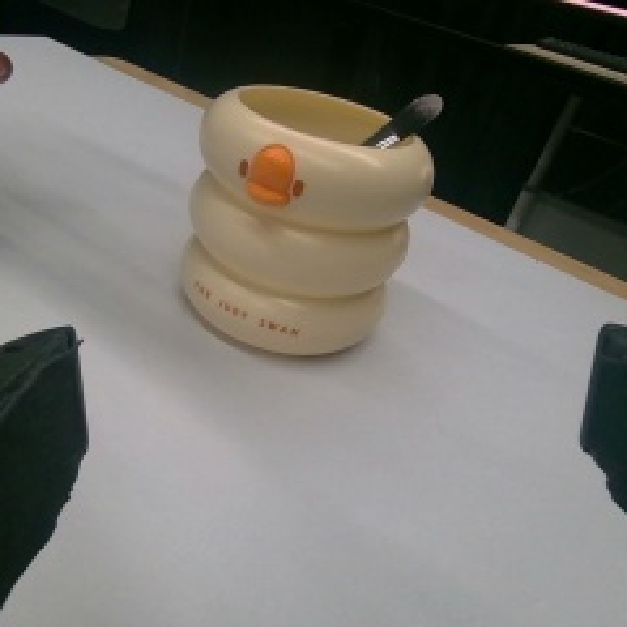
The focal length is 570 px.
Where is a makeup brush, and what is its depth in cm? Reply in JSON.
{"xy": [419, 113], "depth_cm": 24.5}
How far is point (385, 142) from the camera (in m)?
0.251
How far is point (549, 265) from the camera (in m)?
0.478
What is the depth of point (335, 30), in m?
1.511
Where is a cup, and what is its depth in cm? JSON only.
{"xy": [306, 199], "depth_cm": 21.1}
